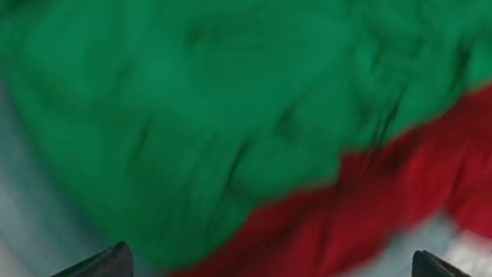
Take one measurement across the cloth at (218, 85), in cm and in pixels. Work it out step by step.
Actual size ~ 24.8 cm
Opposite edges: (8, 85), (482, 85)
Size in the image = 482 - 8 = 474 px
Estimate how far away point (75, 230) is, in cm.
26.7
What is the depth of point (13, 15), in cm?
21.1
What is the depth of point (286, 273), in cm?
24.2
